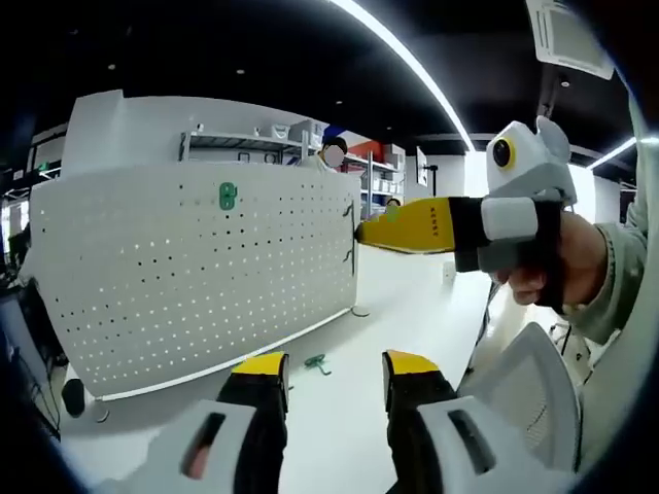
pixel (490, 129)/the white pegboard at pixel (196, 273) closer to camera	The white pegboard at pixel (196, 273)
the green hook at pixel (317, 363) distance from the white pegboard at pixel (196, 273)	0.271 metres
closest between the green plate at pixel (228, 196) and the green hook at pixel (317, 363)	The green plate
pixel (498, 196) distance to camera	0.133 metres
